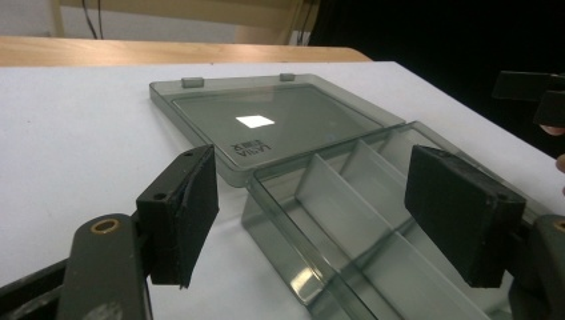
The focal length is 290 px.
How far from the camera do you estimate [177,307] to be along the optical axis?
13.1 centimetres

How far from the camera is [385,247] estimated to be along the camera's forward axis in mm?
153

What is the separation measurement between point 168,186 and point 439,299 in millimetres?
138

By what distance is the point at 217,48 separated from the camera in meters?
0.418

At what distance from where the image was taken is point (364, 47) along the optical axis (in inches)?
48.04

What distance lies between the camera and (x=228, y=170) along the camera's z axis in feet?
0.566

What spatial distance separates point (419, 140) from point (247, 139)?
0.524 ft

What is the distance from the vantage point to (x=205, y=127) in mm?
235

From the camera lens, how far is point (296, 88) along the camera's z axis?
0.339 m

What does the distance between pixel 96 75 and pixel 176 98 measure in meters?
0.069

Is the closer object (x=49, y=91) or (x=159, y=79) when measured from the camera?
(x=49, y=91)

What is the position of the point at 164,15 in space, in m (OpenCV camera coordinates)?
(-0.555, -0.683, 1.355)

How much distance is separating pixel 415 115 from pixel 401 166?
0.607 feet

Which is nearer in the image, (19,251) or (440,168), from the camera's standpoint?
(440,168)

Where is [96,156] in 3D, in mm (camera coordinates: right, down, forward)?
(-117, -2, 181)

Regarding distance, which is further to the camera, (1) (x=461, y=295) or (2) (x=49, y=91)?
(2) (x=49, y=91)

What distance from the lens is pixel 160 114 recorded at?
9.14 inches

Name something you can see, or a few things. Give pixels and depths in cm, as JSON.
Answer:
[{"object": "dividers", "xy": [333, 194], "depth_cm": 17.4}]
